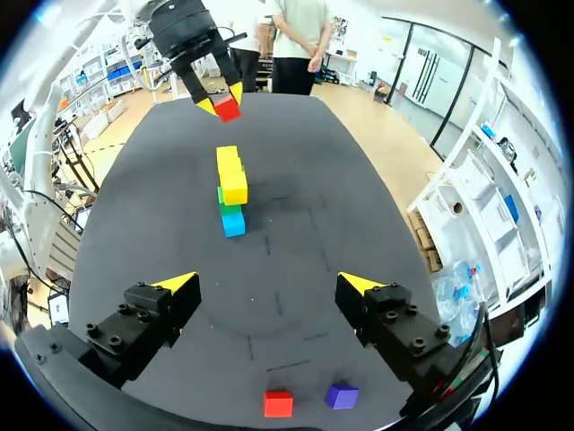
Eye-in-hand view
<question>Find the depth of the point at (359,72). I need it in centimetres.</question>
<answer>about 304.0 centimetres</answer>
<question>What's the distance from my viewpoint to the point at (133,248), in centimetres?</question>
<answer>about 24.6 centimetres</answer>
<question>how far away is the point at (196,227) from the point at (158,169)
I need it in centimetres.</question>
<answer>about 18.9 centimetres</answer>
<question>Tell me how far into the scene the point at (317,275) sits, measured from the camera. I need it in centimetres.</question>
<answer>about 26.0 centimetres</answer>
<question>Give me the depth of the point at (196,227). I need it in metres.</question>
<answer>about 0.285 metres</answer>
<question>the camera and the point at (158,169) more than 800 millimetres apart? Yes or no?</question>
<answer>no</answer>
